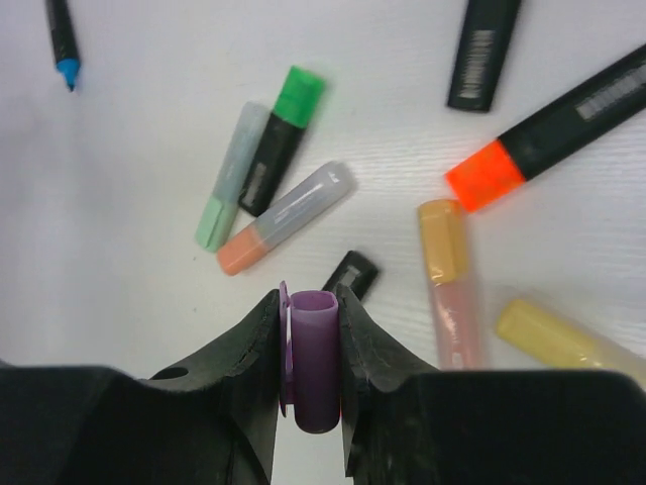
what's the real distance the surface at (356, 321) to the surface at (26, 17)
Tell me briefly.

~21.2 inches

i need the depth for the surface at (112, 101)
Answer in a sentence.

It's about 14.6 inches away.

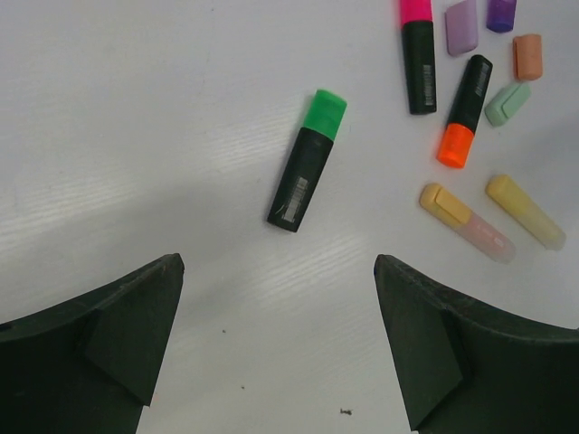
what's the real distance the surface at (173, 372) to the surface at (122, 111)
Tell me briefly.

~6.8 inches

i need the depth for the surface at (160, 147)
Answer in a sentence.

It's about 9.0 inches away.

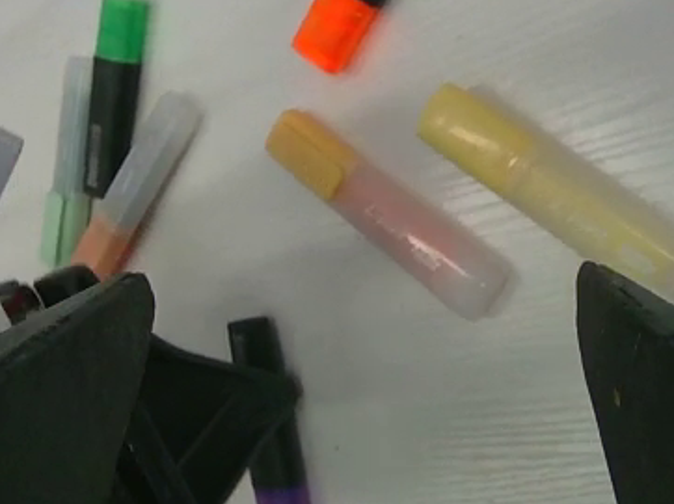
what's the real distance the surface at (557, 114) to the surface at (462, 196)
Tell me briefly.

~1.8 inches

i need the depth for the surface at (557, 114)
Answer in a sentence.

It's about 9.7 inches away.

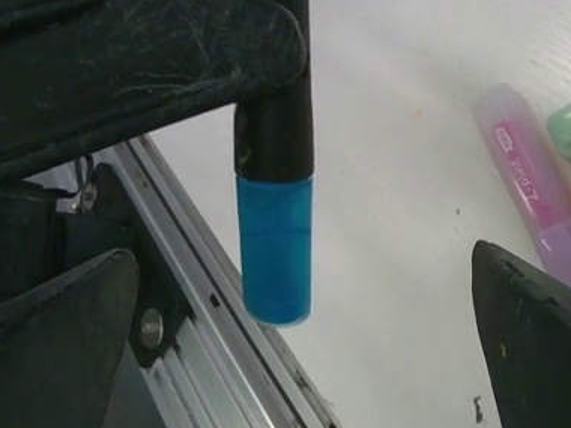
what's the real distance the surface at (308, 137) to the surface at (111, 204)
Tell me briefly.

~16.7 inches

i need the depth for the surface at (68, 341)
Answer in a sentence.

It's about 4.4 inches away.

